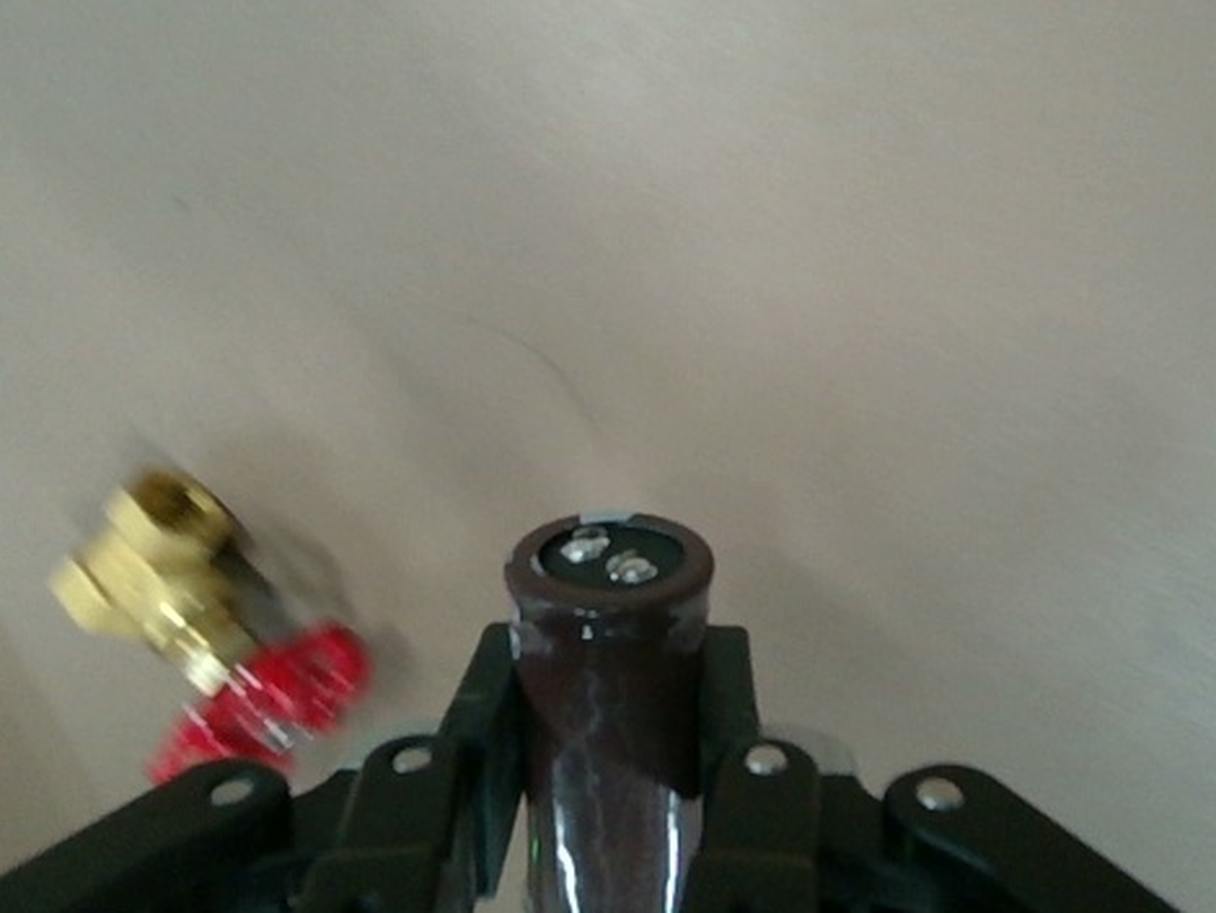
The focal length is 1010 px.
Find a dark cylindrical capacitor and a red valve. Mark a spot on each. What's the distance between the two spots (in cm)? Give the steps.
Dark cylindrical capacitor: pixel (606, 588), depth ≈ 13.6 cm
Red valve: pixel (285, 697), depth ≈ 21.7 cm
Difference in the image plane ≈ 8.7 cm
Depth difference = 21.7 − 13.6 = 8.1 cm
Distance = √(difference in the image plane² + depth difference²) = √(8.7² + 8.1²) = 11.9 cm
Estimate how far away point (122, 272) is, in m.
0.25
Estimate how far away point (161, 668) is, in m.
0.26
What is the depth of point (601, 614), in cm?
12.9
